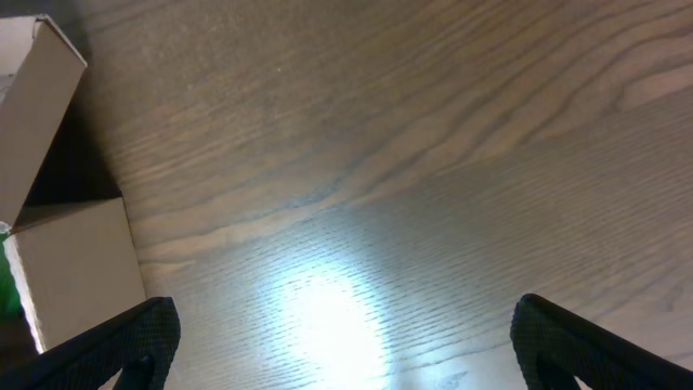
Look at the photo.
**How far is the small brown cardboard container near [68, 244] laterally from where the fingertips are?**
left 187 mm

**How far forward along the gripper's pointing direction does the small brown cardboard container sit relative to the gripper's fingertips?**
127 mm

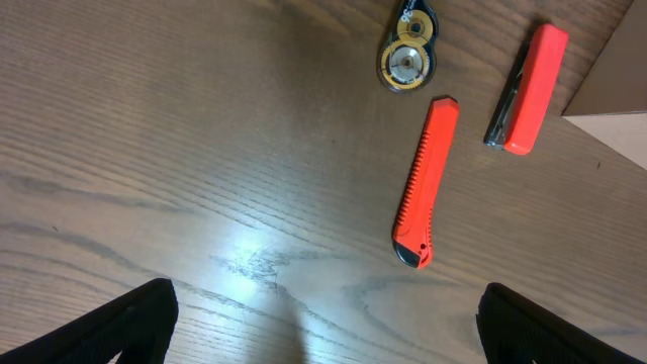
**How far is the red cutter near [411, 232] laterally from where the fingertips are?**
right 75 mm

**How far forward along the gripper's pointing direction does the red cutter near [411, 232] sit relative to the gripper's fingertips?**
165 mm

